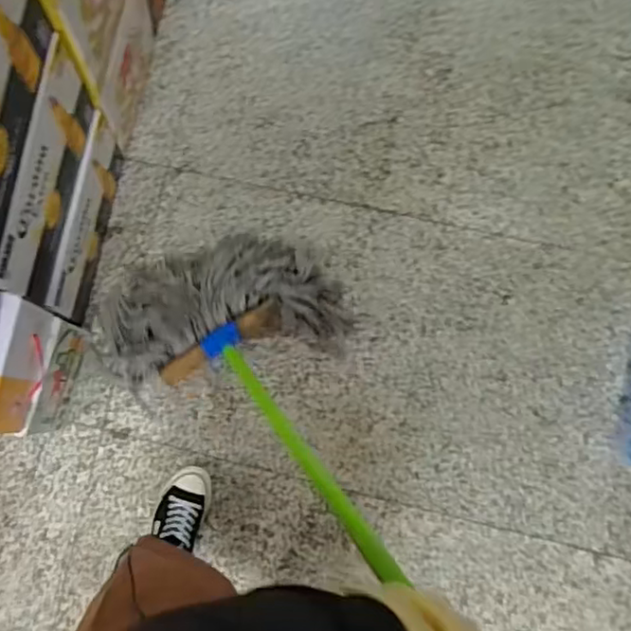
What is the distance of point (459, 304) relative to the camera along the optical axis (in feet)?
4.625

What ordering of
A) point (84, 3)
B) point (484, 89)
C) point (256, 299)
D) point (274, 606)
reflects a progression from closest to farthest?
point (274, 606) → point (84, 3) → point (256, 299) → point (484, 89)

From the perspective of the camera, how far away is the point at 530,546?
1367mm

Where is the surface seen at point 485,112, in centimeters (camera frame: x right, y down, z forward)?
(33.9, -43.1, 147.8)

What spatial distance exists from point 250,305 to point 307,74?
53.5 cm

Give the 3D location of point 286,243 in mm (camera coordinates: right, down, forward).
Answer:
(-73, -150, 1366)

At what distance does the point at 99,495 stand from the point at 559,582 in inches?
36.47

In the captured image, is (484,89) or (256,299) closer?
(256,299)

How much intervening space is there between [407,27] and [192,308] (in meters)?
0.774

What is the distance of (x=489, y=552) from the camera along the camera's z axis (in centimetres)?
135.3

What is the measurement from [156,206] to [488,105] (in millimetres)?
737

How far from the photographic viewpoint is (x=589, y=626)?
54.10 inches

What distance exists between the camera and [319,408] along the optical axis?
1351 mm

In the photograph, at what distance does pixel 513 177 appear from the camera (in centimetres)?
146.7

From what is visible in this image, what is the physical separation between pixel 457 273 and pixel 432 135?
0.299 meters

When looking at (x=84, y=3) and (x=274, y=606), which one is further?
(x=84, y=3)

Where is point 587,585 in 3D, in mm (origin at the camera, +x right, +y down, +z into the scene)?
(510, 531, 1383)

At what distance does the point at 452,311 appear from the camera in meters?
1.406

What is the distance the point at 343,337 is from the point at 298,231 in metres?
0.243

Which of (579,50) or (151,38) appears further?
(579,50)

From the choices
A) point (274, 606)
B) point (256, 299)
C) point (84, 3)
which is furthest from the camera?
point (256, 299)

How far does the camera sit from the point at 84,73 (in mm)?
1002

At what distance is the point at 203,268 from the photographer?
1.318 meters
